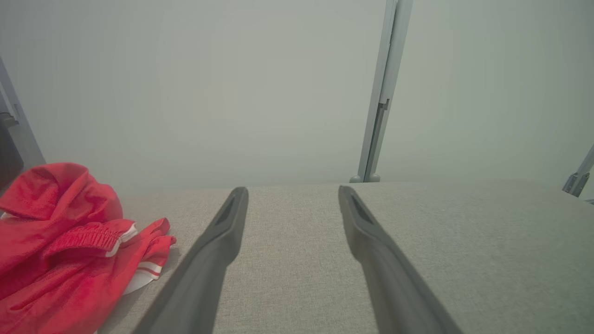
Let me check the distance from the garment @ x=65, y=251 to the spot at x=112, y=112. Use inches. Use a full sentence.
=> distance from the garment @ x=65, y=251 to the spot at x=112, y=112 is roughly 21.5 in
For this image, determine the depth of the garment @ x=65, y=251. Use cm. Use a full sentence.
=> The distance between the lens and the garment @ x=65, y=251 is 20.2 cm.
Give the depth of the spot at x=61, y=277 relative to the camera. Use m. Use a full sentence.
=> Along the camera's viewing axis, the spot at x=61, y=277 is 0.191 m out.
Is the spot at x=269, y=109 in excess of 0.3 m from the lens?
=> Yes
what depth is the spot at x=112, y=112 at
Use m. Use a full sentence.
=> The camera is separated from the spot at x=112, y=112 by 0.602 m.
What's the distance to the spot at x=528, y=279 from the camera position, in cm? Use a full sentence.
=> The spot at x=528, y=279 sits 26.7 cm from the camera.
